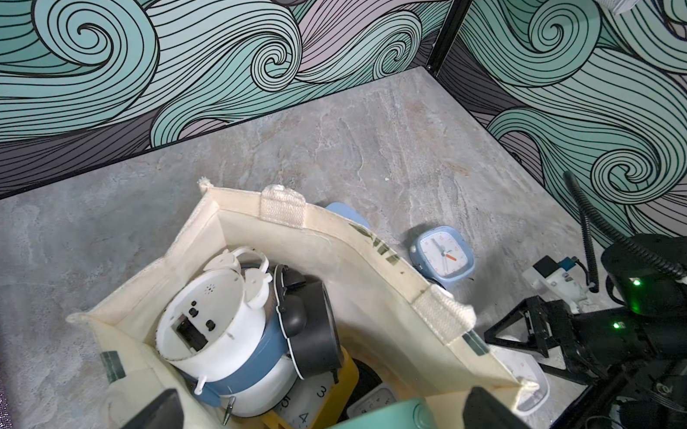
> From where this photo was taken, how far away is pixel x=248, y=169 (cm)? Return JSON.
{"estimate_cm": 55.9}
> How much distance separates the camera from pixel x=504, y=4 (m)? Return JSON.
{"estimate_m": 0.694}
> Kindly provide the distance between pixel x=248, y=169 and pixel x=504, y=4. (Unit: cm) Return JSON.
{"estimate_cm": 65.6}
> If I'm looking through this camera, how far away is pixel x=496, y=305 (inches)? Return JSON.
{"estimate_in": 20.2}
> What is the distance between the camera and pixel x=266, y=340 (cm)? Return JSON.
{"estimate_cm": 24.7}
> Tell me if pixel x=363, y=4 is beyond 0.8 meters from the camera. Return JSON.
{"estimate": false}
